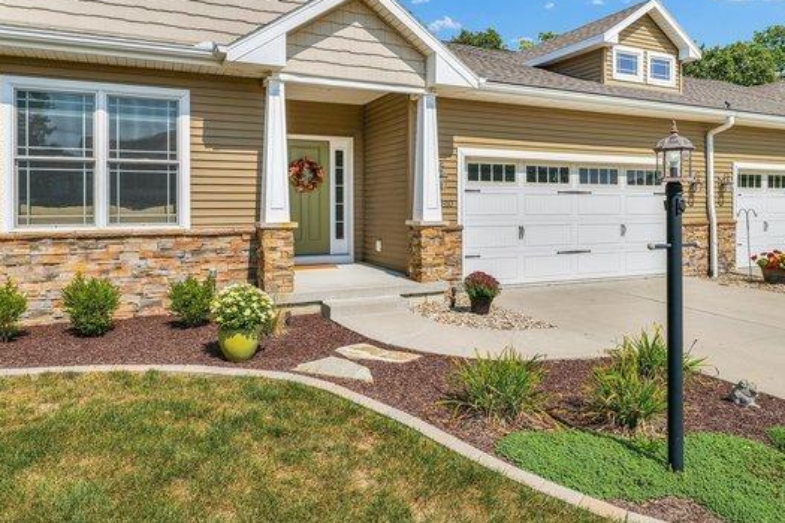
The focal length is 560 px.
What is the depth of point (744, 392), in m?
4.34
